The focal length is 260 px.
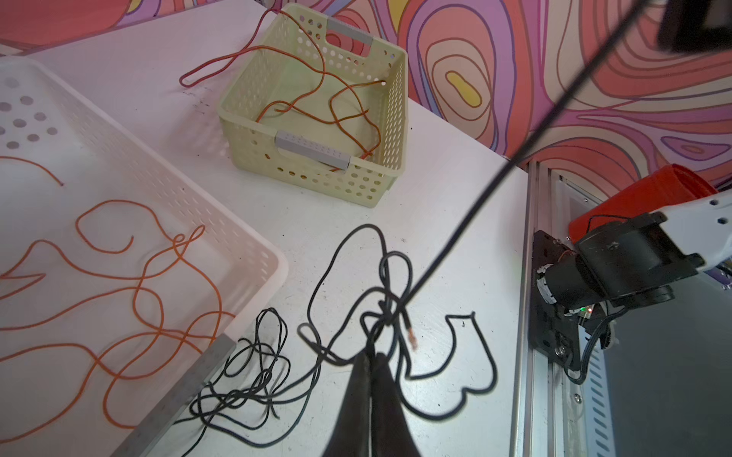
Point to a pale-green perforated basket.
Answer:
[391, 119]

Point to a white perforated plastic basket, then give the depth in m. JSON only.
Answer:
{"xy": [254, 254], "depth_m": 0.223}

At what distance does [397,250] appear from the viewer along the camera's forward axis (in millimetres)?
342

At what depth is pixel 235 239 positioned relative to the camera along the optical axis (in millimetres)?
227

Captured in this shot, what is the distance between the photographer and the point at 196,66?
1.302 feet

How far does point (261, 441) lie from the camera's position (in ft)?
0.682

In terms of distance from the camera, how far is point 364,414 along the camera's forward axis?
0.214 ft

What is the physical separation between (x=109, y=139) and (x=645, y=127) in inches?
30.64

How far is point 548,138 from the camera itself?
540 millimetres

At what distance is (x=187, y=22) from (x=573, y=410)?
79.0 centimetres

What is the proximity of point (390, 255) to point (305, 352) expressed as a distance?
14.4 cm

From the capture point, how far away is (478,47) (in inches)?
19.16

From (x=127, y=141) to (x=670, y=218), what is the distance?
520 mm

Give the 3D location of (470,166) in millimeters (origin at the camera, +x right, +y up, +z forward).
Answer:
(195, 103, 487)

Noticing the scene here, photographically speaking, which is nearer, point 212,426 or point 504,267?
point 212,426

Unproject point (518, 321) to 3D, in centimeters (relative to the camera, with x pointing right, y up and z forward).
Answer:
(20.4, -12.3, 34.7)

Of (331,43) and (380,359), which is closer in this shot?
(380,359)

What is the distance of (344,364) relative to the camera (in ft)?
0.836

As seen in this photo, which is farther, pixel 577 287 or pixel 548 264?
pixel 548 264
